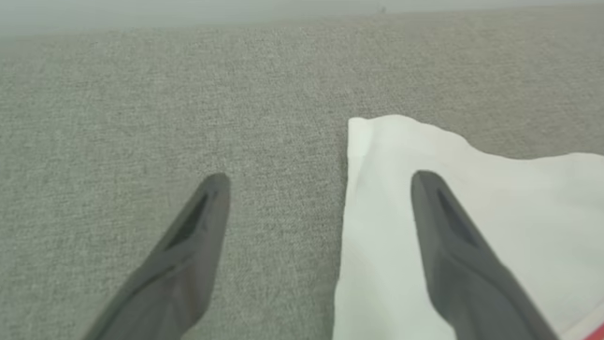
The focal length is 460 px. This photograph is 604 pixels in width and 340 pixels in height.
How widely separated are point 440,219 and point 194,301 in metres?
0.05

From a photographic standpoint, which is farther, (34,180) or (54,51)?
(54,51)

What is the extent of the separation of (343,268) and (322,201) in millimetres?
28

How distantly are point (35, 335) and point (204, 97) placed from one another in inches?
4.49

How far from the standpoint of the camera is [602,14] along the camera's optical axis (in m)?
0.30

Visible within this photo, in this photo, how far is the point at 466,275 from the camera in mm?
76

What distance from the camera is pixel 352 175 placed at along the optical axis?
0.572ft

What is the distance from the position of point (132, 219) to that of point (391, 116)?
11.2 cm

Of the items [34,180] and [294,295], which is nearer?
[294,295]

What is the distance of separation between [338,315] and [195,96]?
4.60 inches

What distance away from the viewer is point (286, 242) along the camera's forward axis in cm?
15.4

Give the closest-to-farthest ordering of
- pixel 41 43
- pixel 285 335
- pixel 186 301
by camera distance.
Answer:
pixel 186 301 < pixel 285 335 < pixel 41 43

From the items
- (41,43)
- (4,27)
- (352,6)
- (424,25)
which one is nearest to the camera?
(41,43)

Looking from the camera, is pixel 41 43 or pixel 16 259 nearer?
pixel 16 259

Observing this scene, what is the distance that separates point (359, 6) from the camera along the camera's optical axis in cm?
42.2

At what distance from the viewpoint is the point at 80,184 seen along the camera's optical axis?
0.16 metres

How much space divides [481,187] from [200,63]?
14.3cm

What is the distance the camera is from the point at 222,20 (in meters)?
0.40

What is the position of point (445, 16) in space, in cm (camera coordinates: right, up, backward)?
(9.2, 9.9, -28.6)

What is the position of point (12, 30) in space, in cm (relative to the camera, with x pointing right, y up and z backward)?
(-23.5, 11.4, -36.5)

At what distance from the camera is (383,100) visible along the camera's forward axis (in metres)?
0.21

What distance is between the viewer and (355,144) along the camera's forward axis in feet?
0.60

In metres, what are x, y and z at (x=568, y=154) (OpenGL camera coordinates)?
(0.115, 0.007, -0.189)
